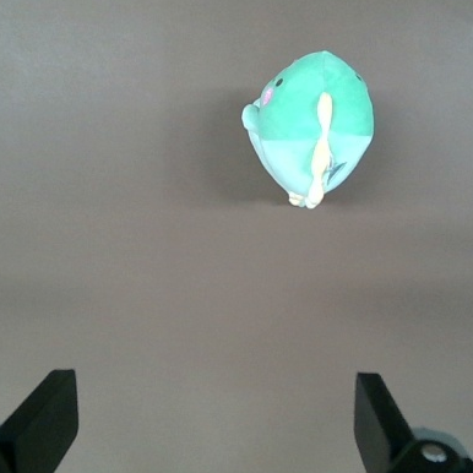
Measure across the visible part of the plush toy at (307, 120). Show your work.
Actual span ≈ 10.7 cm
Edges: (271, 80), (352, 170)
Span in the image = √((352 - 271)² + (170 - 80)²) = 121 px
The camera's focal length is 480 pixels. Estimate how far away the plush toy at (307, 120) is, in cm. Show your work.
Distance = focal length · actual span / span in the image = 480 · 10.7 / 121 = 42.4 cm
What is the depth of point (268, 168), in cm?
46.5
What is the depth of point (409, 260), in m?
0.600
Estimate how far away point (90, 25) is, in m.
0.548
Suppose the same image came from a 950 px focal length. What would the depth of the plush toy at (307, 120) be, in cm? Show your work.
Distance = focal length · actual span / span in the image = 950 · 10.7 / 121 = 84.0 cm
